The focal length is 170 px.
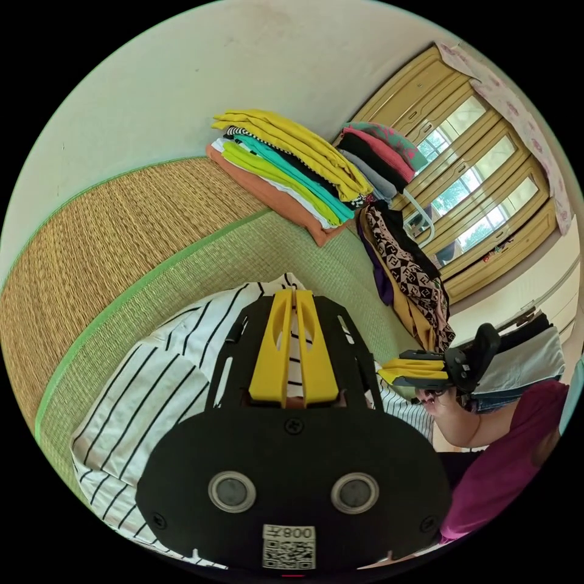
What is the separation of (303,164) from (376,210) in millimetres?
336

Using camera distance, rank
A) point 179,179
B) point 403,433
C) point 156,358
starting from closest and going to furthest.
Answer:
1. point 403,433
2. point 156,358
3. point 179,179

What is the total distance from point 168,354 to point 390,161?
0.971m

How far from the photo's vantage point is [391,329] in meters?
0.377

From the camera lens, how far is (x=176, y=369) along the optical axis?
14.1 centimetres

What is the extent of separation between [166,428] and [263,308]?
0.160m

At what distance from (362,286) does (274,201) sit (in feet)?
0.907

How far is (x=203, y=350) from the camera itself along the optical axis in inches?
6.37

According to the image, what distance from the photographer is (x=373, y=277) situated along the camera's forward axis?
44.6cm

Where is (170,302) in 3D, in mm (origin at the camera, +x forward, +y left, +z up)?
(168, 146, -6)

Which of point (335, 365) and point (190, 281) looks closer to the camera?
point (335, 365)

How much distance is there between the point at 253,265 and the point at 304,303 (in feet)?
0.562

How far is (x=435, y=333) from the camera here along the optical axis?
0.438 metres

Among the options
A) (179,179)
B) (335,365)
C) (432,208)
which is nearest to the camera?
(335,365)

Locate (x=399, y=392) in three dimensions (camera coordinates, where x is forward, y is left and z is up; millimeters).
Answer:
(294, -222, -202)

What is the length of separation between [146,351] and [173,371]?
1.35 inches

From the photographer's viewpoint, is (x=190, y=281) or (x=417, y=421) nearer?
(x=190, y=281)

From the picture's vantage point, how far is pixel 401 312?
1.349 ft

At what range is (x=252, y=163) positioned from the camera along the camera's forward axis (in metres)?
0.280

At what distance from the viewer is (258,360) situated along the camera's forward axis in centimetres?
7.4

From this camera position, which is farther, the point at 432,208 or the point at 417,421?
the point at 432,208

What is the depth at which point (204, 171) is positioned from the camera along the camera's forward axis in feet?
0.959

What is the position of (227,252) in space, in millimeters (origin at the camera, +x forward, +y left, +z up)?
(240, 103, 67)
